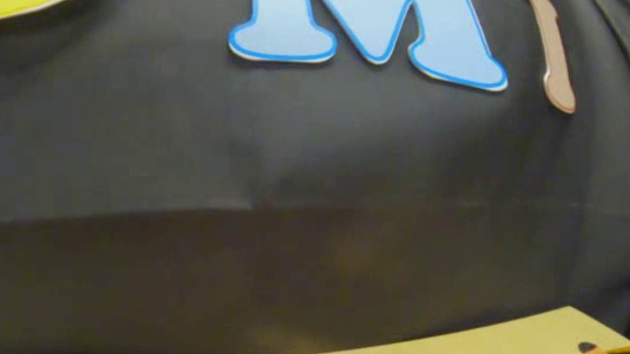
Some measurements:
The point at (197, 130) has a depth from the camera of 36.9cm.
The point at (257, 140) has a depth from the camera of 38.4cm.
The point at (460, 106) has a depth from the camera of 46.9cm.
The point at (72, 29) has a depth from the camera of 32.6cm.
